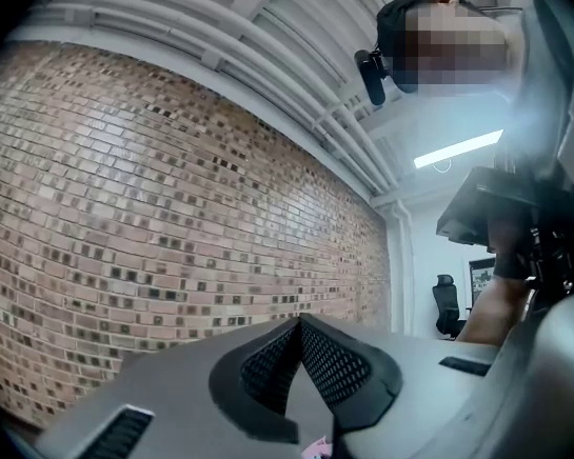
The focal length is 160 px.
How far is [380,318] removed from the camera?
6.649 ft

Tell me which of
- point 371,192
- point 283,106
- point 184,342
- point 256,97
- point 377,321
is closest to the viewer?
point 184,342

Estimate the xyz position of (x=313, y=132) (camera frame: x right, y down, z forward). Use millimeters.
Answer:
(326, -1289, 1891)

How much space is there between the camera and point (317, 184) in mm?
1557

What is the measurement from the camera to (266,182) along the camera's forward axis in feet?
3.77

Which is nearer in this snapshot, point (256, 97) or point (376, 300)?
point (256, 97)

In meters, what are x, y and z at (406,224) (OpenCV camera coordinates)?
(2.159, -0.098, 2.439)

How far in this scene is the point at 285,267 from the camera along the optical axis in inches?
43.20

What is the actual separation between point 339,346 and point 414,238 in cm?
318.0

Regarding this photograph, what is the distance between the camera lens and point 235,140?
1.04 meters

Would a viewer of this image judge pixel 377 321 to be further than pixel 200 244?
Yes

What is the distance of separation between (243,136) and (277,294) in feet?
3.81

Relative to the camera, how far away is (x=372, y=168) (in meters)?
1.85

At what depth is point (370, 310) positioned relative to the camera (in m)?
1.82

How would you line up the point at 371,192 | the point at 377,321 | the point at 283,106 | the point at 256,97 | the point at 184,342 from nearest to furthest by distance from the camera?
the point at 184,342
the point at 256,97
the point at 283,106
the point at 377,321
the point at 371,192

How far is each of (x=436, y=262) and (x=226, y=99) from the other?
345.8 centimetres

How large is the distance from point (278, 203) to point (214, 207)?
470 mm

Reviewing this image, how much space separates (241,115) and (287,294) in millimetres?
1416

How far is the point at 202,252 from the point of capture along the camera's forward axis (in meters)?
0.78

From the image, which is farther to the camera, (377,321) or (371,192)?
(371,192)

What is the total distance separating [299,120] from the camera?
1694mm

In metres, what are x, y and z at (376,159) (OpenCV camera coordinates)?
(1.118, -0.903, 1.740)

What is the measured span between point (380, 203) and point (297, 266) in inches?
81.49
